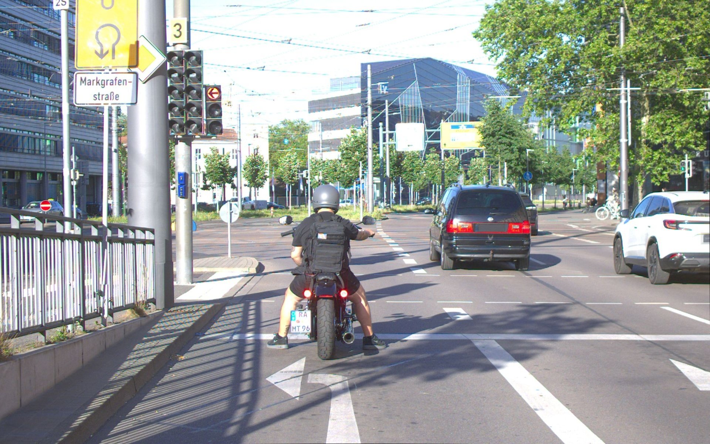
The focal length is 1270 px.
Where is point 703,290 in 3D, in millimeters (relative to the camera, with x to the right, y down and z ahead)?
(5634, 1162, 20333)

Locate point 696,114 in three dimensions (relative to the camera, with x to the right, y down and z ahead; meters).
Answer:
(21.03, -6.28, 77.48)

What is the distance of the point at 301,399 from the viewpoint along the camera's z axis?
9380 millimetres

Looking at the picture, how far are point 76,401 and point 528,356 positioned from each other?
4.86m

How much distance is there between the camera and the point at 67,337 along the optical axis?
9767mm

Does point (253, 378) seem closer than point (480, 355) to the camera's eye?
Yes

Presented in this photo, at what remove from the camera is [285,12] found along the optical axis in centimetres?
3213

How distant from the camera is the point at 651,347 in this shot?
12735 mm

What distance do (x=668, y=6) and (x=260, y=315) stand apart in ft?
182

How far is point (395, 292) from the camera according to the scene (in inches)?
751

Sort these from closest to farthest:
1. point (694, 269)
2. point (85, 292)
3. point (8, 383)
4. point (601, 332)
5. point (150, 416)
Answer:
1. point (8, 383)
2. point (150, 416)
3. point (85, 292)
4. point (601, 332)
5. point (694, 269)

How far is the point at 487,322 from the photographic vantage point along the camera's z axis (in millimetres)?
14949

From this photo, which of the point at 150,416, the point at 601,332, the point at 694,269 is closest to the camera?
the point at 150,416

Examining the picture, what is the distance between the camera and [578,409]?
9.00m

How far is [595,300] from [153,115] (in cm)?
864

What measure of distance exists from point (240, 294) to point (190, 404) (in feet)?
30.3

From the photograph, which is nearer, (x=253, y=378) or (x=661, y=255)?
(x=253, y=378)

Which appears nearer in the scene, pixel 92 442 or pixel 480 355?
pixel 92 442

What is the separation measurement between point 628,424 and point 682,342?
501 centimetres

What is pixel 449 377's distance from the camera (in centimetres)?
1064

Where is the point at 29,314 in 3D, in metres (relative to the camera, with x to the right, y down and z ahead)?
(-2.20, 0.65, 8.60)

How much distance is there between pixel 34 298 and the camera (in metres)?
8.78

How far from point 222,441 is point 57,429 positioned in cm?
101
